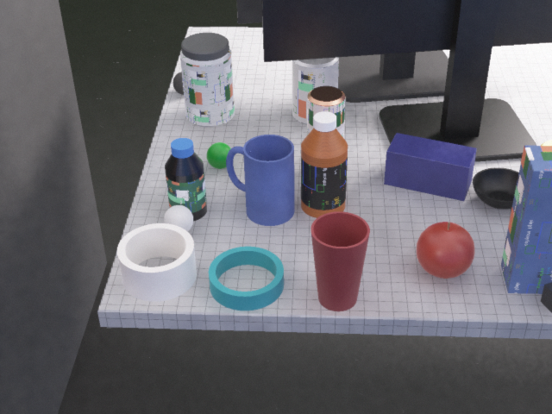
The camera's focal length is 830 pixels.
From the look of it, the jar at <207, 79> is one hundred twenty-nine centimetres from the camera.
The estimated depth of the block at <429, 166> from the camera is one hundred sixteen centimetres.
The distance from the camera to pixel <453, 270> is one hundred one centimetres.
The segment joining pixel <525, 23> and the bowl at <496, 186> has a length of twenty-four centimetres.
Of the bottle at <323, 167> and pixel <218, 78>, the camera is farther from pixel <218, 78>.
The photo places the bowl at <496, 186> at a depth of one hundred nineteen centimetres.
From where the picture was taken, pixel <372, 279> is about one hundred five centimetres away.
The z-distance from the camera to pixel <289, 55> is one hundred twenty centimetres.
